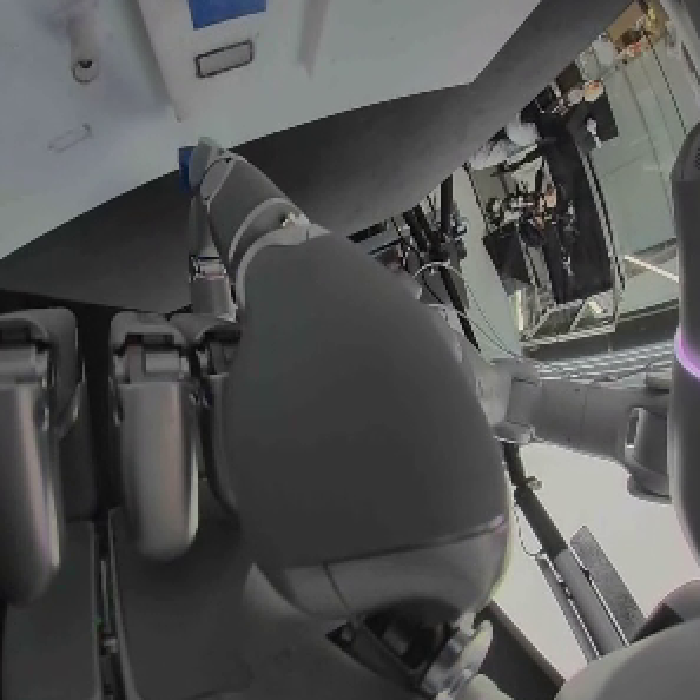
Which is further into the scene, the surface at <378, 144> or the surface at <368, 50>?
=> The surface at <378, 144>
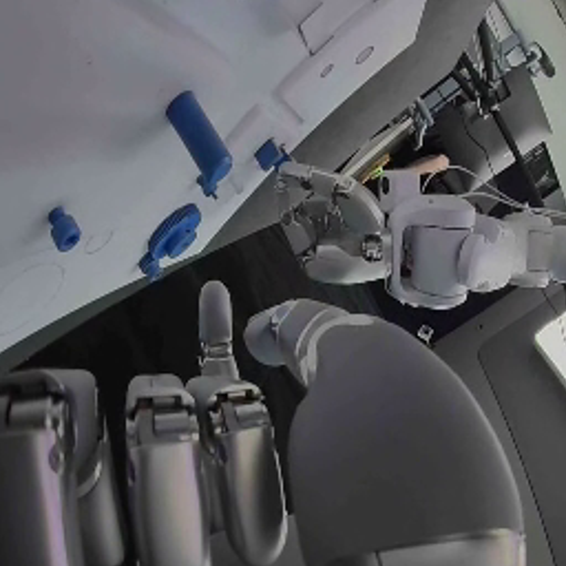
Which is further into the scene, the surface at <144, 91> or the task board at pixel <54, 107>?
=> The surface at <144, 91>
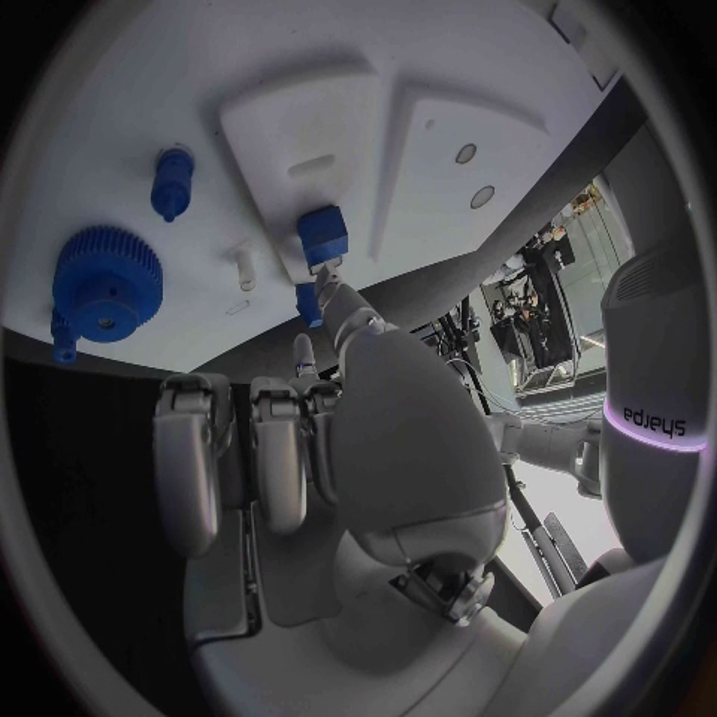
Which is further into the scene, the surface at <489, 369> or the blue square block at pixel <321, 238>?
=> The surface at <489, 369>
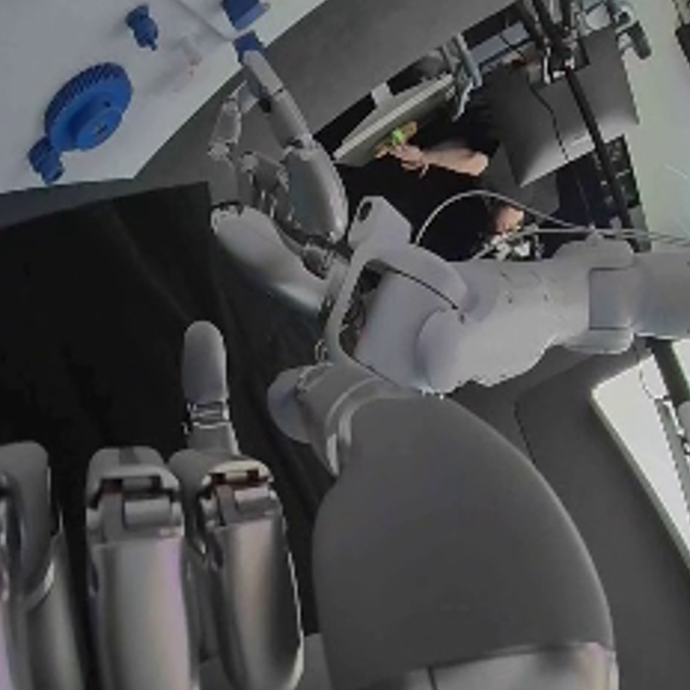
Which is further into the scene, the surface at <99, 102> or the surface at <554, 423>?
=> The surface at <554, 423>
